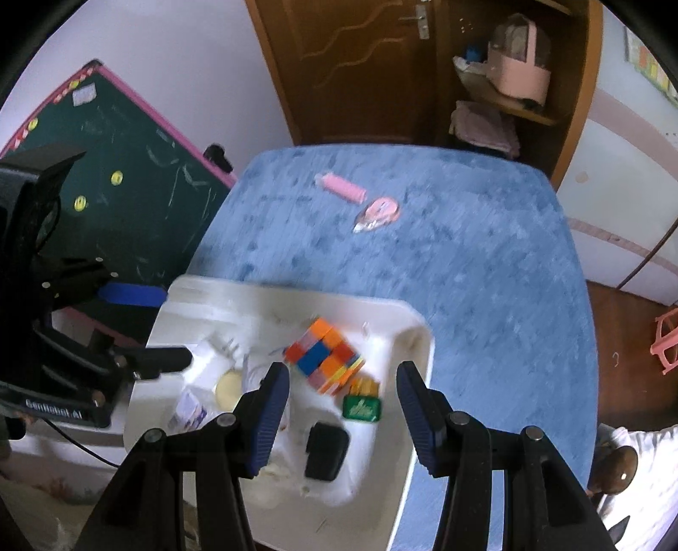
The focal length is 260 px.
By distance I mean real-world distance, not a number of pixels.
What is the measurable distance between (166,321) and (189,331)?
0.047 meters

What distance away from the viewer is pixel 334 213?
1.333 ft

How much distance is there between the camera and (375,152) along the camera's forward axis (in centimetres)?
48.4

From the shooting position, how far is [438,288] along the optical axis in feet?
1.016

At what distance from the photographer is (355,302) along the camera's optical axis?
0.754 feet

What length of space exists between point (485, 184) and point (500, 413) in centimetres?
36.6

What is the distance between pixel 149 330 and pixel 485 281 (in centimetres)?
62.5

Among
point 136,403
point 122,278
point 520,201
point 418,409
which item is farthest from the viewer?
point 122,278

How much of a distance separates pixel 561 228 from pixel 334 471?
1.562 ft

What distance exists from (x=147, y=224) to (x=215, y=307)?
31.9 cm

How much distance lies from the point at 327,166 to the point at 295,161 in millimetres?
79

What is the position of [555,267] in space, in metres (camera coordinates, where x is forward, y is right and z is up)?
(0.289, 0.315, 0.021)

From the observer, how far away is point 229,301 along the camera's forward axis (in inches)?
12.17

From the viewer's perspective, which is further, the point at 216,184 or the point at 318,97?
the point at 318,97

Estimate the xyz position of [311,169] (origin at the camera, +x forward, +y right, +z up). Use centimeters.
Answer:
(48.5, -5.3, 20.8)

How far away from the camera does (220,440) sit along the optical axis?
0.062 meters

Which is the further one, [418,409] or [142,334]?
[142,334]

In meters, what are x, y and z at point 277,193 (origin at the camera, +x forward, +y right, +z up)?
(0.462, -0.113, 0.152)

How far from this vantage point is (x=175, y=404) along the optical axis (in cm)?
27.6

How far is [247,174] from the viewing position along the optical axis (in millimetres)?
522

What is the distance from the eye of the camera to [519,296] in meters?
0.282

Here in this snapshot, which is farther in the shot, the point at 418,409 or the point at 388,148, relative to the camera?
the point at 388,148

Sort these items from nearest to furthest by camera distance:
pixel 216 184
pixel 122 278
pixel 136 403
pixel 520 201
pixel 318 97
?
pixel 136 403
pixel 520 201
pixel 122 278
pixel 216 184
pixel 318 97
